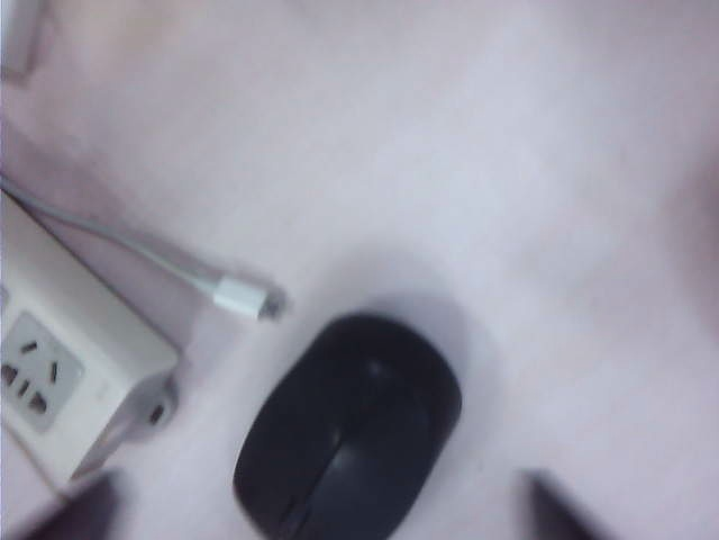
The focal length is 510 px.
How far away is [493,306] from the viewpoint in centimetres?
18.4

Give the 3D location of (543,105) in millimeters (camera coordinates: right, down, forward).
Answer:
(60, -57, 176)

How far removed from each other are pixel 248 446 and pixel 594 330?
128mm

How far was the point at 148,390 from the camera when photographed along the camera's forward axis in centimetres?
19.9

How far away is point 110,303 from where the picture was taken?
20.8cm

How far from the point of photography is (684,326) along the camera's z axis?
16.9cm

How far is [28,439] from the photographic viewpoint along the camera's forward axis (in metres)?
0.196

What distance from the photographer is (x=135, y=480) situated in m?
0.226

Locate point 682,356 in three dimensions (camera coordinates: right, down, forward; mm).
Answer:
(104, 28, 169)

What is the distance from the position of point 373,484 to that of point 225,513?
88 millimetres

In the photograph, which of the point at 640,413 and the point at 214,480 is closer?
the point at 640,413

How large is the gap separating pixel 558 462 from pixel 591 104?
0.408 ft

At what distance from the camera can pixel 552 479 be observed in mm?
182

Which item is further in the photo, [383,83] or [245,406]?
[245,406]

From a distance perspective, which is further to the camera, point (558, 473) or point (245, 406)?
point (245, 406)

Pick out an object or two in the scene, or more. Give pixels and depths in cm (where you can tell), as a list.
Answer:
- cable plug (243, 298)
- black mouse (349, 433): 16.3 cm
- power strip (55, 384): 19.1 cm

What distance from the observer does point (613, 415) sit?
17.6cm

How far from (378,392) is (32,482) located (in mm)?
190
